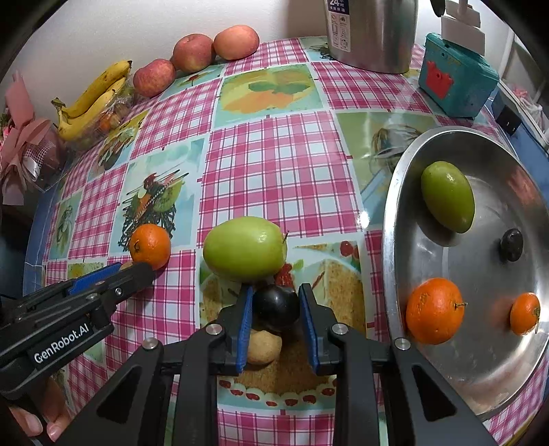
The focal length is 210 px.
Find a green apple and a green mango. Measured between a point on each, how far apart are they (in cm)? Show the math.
Green apple: pixel (246, 249), depth ≈ 10.9 cm
Green mango: pixel (446, 191), depth ≈ 9.9 cm
Gap across the image ≈ 13.0 cm
Depth gap = 10.9 − 9.9 = 1.0 cm
Distance = √(gap across the image² + depth gap²) = √(13.0² + 1.0²) = 13.0 cm
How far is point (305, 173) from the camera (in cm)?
15.5
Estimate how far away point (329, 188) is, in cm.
14.8
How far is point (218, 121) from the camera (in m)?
0.195
